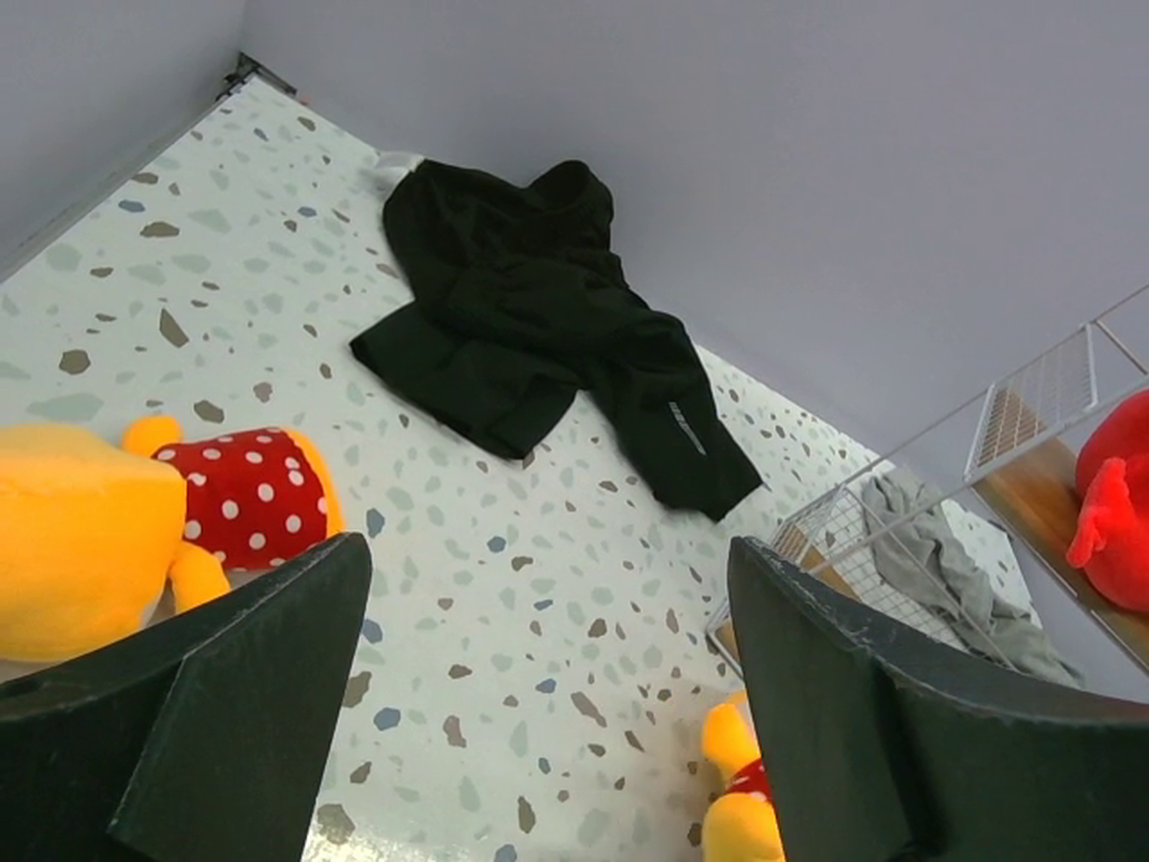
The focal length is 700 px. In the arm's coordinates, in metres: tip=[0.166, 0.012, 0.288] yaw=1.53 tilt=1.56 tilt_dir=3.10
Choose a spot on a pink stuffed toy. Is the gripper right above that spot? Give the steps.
Pink stuffed toy: pixel (1110, 543)
Going straight down, the gripper lands at: (256, 822)
Error right in the picture: about 0.331 m
Error up in the picture: about 0.114 m
Picture right, in the arm's axes = (cos(yaw), sin(yaw)) = (cos(1.53), sin(1.53)) = (0.041, 0.999)
Picture up, in the arm's axes = (-sin(yaw), cos(yaw)) = (-0.999, 0.041)
Move = error right * picture right + error up * picture up = 0.331 * (0.041, 0.999) + 0.114 * (-0.999, 0.041) = (-0.100, 0.335) m
Target = tip + move = (0.166, 0.012) + (-0.100, 0.335) = (0.066, 0.347) m
Length of the move = sqrt((-0.100)^2 + 0.335^2) = 0.350 m
Lined up (within 0.02 m)? 0.350 >= 0.02, so no
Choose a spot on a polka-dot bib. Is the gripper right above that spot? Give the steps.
Polka-dot bib: pixel (257, 503)
Going straight down, the gripper lands at: (256, 822)
Error right in the picture: about -0.050 m
Error up in the picture: about 0.124 m
Picture right, in the arm's axes = (cos(yaw), sin(yaw)) = (cos(1.53), sin(1.53)) = (0.041, 0.999)
Picture up, in the arm's axes = (-sin(yaw), cos(yaw)) = (-0.999, 0.041)
Move = error right * picture right + error up * picture up = -0.050 * (0.041, 0.999) + 0.124 * (-0.999, 0.041) = (-0.126, -0.045) m
Target = tip + move = (0.166, 0.012) + (-0.126, -0.045) = (0.040, -0.033) m
Length of the move = sqrt((-0.126)^2 + (-0.045)^2) = 0.134 m
Lined up (within 0.02 m)? 0.134 >= 0.02, so no
